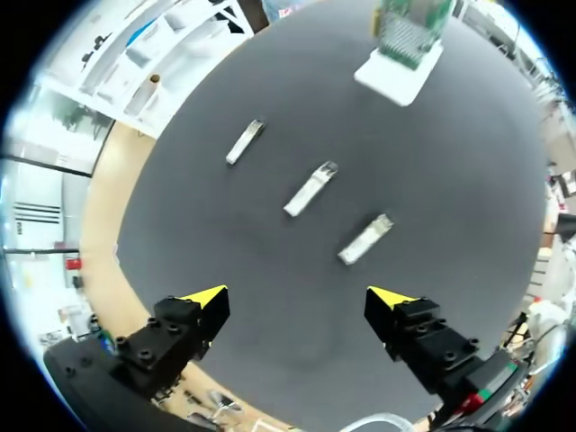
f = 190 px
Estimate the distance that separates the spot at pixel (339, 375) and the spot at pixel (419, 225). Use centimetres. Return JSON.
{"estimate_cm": 19.5}
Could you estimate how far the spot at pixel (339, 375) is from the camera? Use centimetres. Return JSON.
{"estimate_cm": 16.4}
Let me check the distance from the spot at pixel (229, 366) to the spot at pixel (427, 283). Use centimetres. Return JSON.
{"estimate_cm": 26.9}
